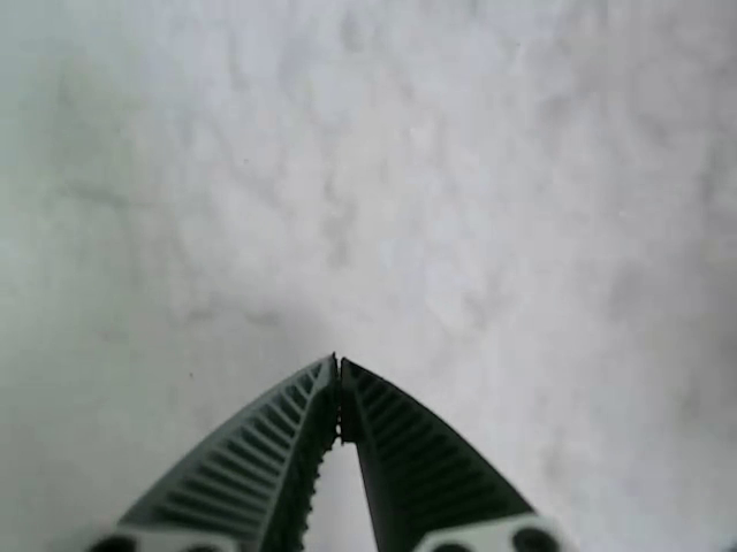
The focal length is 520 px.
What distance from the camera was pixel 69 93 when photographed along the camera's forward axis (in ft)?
0.518

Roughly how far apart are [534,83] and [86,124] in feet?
0.426

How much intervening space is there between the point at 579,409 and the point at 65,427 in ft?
0.512

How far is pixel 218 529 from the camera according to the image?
78 mm

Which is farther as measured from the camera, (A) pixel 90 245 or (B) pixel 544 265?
(A) pixel 90 245

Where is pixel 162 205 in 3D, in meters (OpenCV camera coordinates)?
(-0.061, -0.021, 0.155)

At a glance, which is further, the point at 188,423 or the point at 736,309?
the point at 188,423

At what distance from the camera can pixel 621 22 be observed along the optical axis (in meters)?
0.131

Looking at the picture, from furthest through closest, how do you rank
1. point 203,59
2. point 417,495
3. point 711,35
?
point 203,59
point 711,35
point 417,495

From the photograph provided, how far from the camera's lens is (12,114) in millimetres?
162

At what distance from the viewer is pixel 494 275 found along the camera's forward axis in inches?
5.54

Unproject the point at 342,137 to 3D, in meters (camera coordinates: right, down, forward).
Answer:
(-0.007, -0.039, 0.145)

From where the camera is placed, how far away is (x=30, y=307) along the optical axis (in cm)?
16.5

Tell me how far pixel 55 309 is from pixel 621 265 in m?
0.167

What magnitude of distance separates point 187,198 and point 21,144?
5.8 cm

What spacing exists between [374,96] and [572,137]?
53 mm

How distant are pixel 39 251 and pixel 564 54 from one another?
16.3 centimetres

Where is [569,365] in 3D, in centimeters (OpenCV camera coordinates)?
(5.3, 2.4, 13.9)

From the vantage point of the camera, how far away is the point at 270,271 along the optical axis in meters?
0.151

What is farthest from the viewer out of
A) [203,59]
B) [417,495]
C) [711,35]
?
[203,59]

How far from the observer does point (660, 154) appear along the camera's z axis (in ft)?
0.431

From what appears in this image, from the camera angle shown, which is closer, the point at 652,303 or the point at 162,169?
the point at 652,303

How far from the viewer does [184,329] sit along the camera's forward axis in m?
0.157
